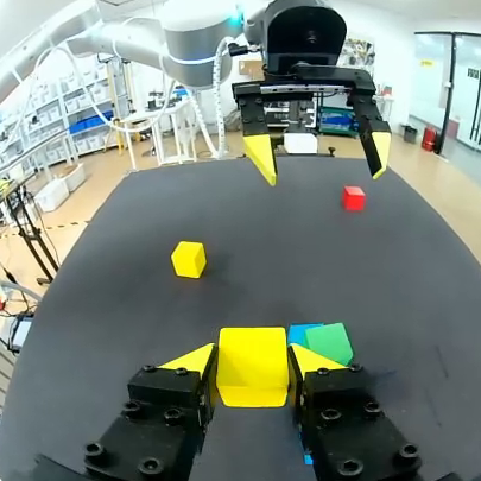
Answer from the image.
If the red cube seen at (353,198) and the yellow cube seen at (189,259) were both pushed rightward across the camera's view, which of the red cube seen at (353,198) or the yellow cube seen at (189,259) would be in the lead?
the red cube
Moving rightward in the image from the yellow cube seen at (189,259), is the gripper heading toward or away from the red cube seen at (353,198)?
toward
If the lens is focused on the small solid green cube seen at (327,341), should I tell the photographer to turn the focus nearer or farther to sharpen the red cube seen at (353,198)?
farther
Suppose a depth sensor read the small solid green cube seen at (327,341) as exactly as far away as the red cube seen at (353,198), and the reading for the red cube seen at (353,198) was accurate. Was the reading for the small solid green cube seen at (327,341) too high or too low?
too high
